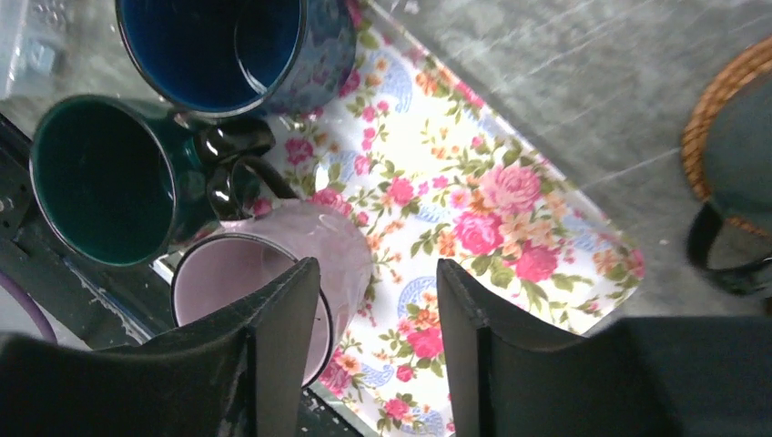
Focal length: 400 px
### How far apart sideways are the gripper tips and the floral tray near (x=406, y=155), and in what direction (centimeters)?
About 1.4 cm right.

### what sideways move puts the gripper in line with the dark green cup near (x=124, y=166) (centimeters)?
Around 16.0 cm left.

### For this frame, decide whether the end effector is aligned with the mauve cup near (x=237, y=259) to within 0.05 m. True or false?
False

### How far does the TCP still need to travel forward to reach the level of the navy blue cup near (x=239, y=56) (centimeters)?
15.0 cm along the approach axis.

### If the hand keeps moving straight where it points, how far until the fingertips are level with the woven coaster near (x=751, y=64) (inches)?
Around 4.2 in forward.

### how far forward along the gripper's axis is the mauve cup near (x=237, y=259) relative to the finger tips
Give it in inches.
Something like 2.0 in.

